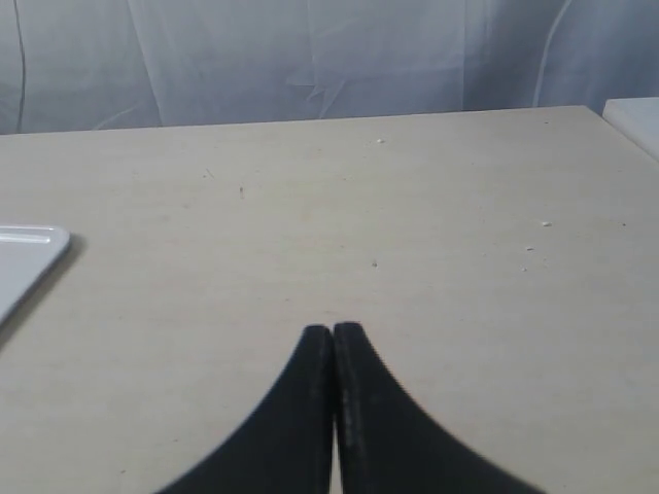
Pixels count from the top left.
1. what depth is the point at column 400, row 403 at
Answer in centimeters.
8.1 cm.
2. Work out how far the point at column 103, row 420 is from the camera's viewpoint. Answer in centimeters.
About 30.7 cm from the camera.
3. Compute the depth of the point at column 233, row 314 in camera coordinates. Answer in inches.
Roughly 14.8 in.
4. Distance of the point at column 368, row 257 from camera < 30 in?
yes
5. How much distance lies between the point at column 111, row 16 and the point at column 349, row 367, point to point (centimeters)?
Roughly 79.6 cm in a straight line.
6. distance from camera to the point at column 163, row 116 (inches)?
Its depth is about 32.8 in.
